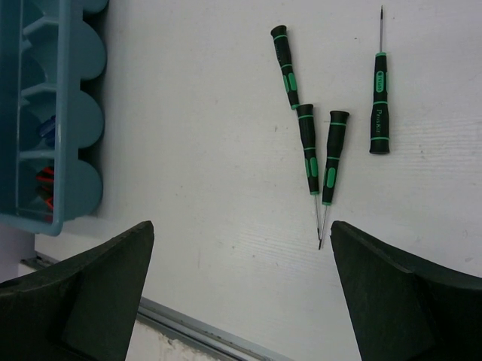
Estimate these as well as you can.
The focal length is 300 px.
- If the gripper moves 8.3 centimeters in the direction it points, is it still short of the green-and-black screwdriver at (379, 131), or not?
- Yes
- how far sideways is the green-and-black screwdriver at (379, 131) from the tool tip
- Right: 12.9 centimeters
